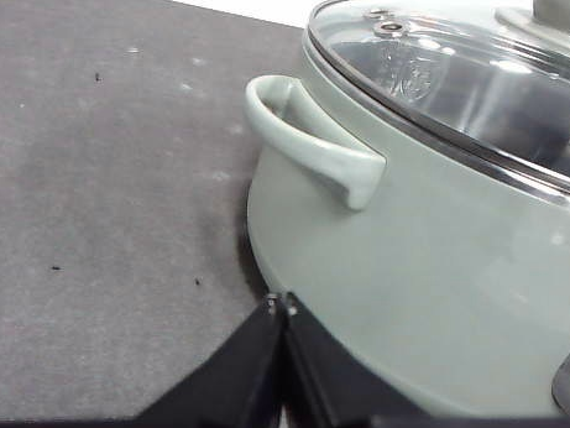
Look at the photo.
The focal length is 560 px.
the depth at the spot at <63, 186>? 347 mm
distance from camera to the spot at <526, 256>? 195 mm
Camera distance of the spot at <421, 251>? 212 mm
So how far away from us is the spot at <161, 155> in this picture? 406 mm
